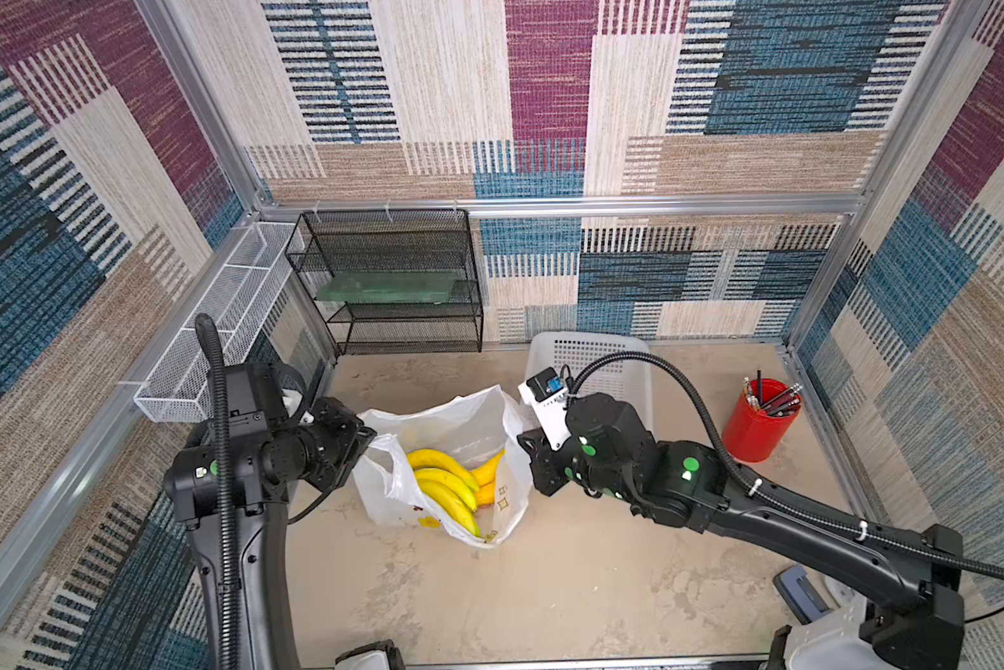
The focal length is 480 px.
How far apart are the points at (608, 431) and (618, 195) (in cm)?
66.0
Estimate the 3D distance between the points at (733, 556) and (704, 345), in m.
0.551
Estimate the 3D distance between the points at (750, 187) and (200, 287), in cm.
101.1
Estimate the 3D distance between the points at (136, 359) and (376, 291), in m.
0.403
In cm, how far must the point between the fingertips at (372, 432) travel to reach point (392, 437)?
2.9
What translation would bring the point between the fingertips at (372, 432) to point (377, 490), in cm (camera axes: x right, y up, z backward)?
-0.2, -8.5, -2.3
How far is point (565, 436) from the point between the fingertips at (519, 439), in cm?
10.2
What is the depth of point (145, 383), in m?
0.645
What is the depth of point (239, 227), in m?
0.904
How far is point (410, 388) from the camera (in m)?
1.159
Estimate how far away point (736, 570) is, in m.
0.876
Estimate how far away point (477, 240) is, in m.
1.044
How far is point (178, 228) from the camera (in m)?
0.761
